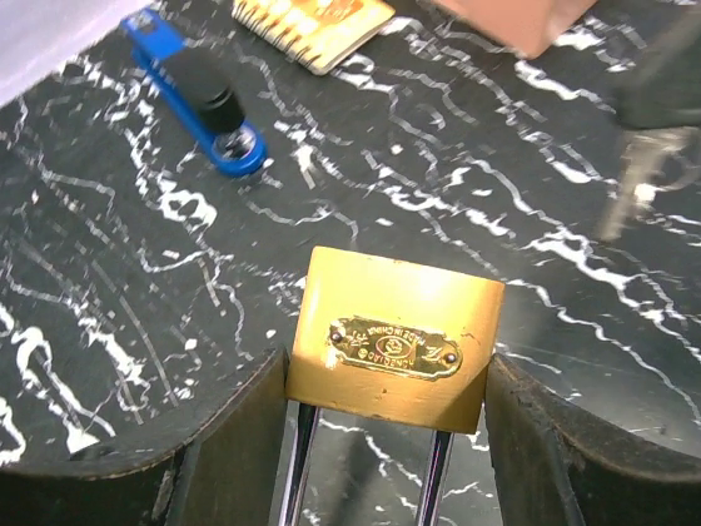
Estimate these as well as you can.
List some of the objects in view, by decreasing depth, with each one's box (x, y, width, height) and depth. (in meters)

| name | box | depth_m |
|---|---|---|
| yellow spiral notebook | [233, 0, 161, 75] | 0.371 |
| blue stapler | [121, 9, 147, 168] | 0.299 |

